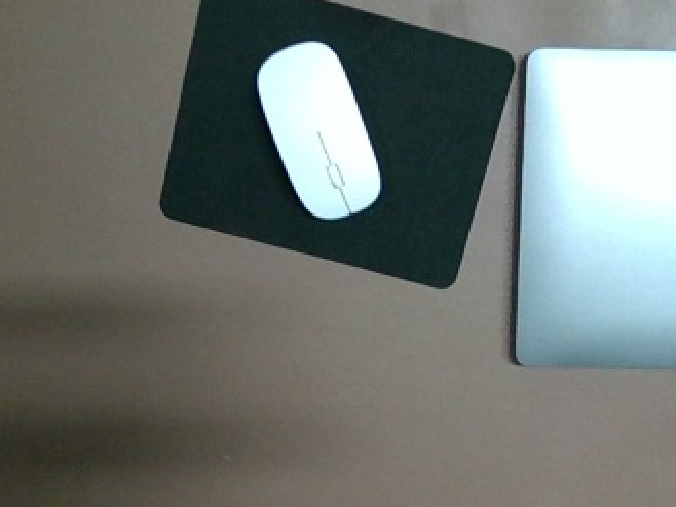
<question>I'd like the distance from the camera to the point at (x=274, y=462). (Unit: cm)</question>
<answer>56.5 cm</answer>
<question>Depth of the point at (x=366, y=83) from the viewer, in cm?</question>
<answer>53.2 cm</answer>
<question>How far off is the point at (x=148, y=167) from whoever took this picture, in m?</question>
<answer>0.550 m</answer>
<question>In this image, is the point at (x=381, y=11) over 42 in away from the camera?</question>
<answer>no</answer>
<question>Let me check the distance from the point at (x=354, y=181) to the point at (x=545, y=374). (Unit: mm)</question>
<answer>188 mm</answer>
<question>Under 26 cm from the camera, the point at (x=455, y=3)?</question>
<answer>no</answer>
